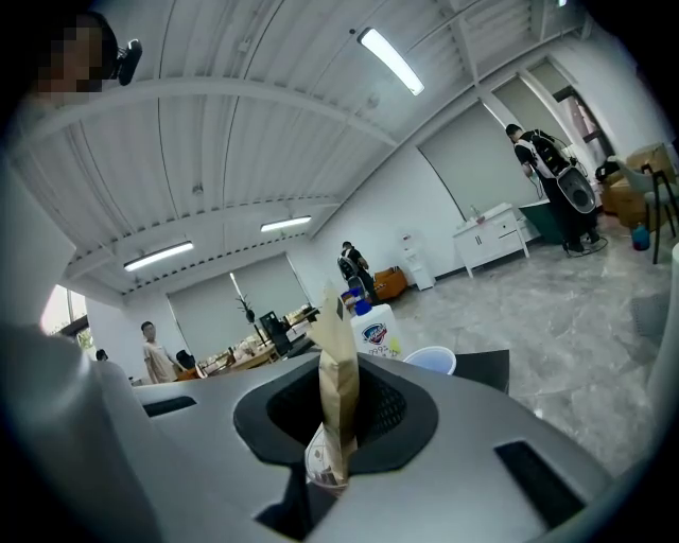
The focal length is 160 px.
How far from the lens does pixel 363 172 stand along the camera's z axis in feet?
10.292

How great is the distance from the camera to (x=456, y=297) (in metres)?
1.909

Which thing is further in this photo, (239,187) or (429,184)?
(429,184)

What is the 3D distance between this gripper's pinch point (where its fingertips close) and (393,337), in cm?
18.8

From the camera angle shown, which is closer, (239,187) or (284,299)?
(239,187)

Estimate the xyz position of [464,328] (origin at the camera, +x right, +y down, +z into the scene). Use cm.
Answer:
(119.8, 54.1, 128.4)

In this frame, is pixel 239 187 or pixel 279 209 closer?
pixel 239 187

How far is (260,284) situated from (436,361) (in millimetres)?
4572

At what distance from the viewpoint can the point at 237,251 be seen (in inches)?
151.33

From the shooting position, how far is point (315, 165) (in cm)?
244.8

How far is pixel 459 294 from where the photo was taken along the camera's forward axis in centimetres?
194.8

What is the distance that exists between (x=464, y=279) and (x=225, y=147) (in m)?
3.824

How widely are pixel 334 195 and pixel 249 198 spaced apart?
6.849 ft

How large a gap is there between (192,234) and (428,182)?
445.8 cm

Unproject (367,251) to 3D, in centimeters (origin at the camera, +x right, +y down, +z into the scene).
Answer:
(68.8, -53.0, 403.8)

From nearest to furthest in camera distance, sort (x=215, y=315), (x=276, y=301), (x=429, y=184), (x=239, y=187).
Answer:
(x=239, y=187) → (x=429, y=184) → (x=215, y=315) → (x=276, y=301)

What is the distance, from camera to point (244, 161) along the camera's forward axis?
165.3 cm

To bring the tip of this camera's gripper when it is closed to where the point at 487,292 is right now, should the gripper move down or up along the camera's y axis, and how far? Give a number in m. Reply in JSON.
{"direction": "down", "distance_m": 0.185}

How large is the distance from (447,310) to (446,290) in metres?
0.706

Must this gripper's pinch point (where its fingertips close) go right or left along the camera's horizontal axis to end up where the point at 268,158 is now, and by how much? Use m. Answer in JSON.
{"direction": "left", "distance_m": 0.982}

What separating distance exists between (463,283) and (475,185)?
1715mm

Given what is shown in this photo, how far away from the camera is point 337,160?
2561 millimetres

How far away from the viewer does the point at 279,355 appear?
2.919 m

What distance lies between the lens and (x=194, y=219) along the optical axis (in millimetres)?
1881

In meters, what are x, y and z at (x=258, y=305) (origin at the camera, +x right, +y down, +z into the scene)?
(-2.187, 0.888, 3.938)

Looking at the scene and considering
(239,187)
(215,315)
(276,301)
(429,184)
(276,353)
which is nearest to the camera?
(239,187)

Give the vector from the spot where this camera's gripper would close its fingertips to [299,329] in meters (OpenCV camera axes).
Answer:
(-1.139, 1.536, 4.163)
